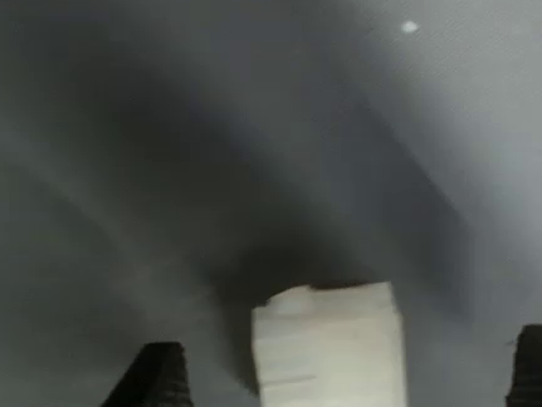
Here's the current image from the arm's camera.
**The spot at x=206, y=383 or the spot at x=71, y=43: which one is nearer the camera?**
the spot at x=71, y=43

**Which has more distance from the camera: the spot at x=43, y=106 or the spot at x=50, y=388?**
the spot at x=50, y=388

**Is distance camera to the white terminal near x=331, y=361 smaller than 7 centimetres?**
no

**Estimate, in the real 3D scene, the distance from the spot at x=9, y=37 to the white terminal near x=331, y=361. In cm, please.**
~6.8 centimetres

**Less than 21 centimetres from the camera: is that where the spot at x=88, y=317 is?**
yes

**What is the Euclidean distance between the spot at x=464, y=113 and the spot at x=71, y=43 in cm?**
~5.9 centimetres

